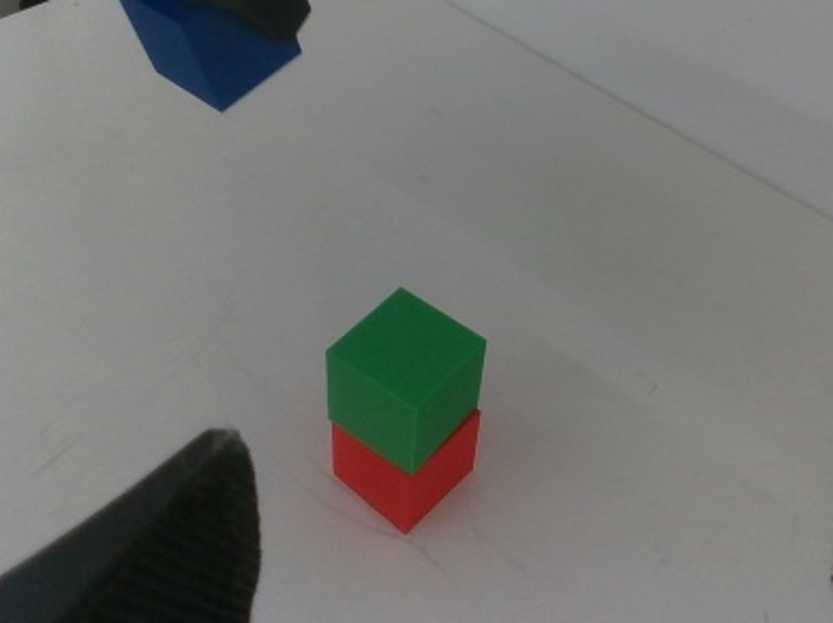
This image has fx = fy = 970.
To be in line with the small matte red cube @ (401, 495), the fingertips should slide 56 mm to the left.
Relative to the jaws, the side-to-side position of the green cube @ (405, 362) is 50 mm to the left.
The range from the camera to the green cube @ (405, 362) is 414 mm.
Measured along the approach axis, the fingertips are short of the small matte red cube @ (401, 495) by 288 mm.
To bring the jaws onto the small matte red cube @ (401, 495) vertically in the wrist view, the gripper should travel 204 mm down.
